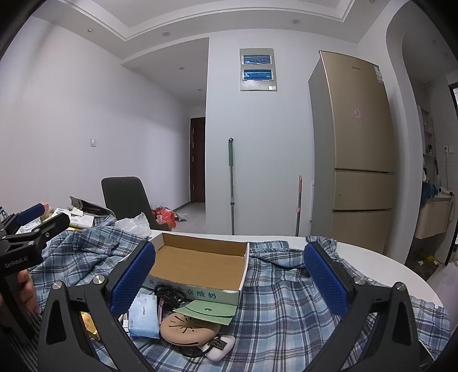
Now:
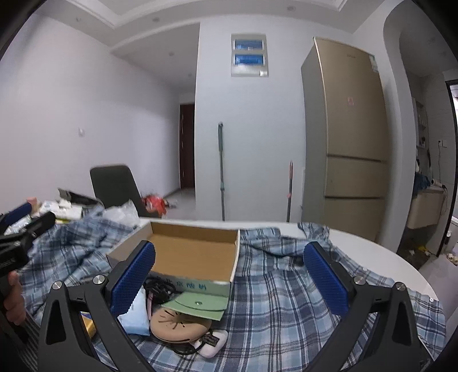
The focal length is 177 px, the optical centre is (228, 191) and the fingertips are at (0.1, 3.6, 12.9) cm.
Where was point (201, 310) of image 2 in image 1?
[210, 316]
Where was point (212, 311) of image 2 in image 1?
[221, 317]
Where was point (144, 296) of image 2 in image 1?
[155, 302]
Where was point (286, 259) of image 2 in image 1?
[293, 271]
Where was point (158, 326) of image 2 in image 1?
[168, 330]
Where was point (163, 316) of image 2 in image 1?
[174, 321]
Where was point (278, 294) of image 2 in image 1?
[285, 304]
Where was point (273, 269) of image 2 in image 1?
[280, 280]
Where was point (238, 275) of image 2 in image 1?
[247, 285]
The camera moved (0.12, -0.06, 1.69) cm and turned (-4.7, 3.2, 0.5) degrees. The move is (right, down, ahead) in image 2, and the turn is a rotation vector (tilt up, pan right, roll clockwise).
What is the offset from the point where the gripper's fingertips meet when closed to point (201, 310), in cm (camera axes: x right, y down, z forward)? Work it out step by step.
Match in image 1: (210, 316)
Lens distortion: too large to triangulate
Estimated depth ≈ 17.3 cm
Right of the camera ≈ -3.2 cm
Down from the camera ≈ 14.2 cm
Offset = (right, down, depth) - fingertips = (-3.2, 14.2, 17.3) - (0.1, 3.6, 12.9) = (-3.3, 10.6, 4.4) cm
Would the fingertips close on that exact spot? no
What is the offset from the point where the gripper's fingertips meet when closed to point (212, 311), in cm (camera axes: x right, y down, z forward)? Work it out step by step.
Match in image 1: (221, 317)
Lens distortion: too large to triangulate
Estimated depth ≈ 17.7 cm
Right of the camera ≈ -1.9 cm
Down from the camera ≈ 14.6 cm
Offset = (right, down, depth) - fingertips = (-1.9, 14.6, 17.7) - (0.1, 3.6, 12.9) = (-2.0, 11.0, 4.8) cm
Would the fingertips close on that exact spot? no
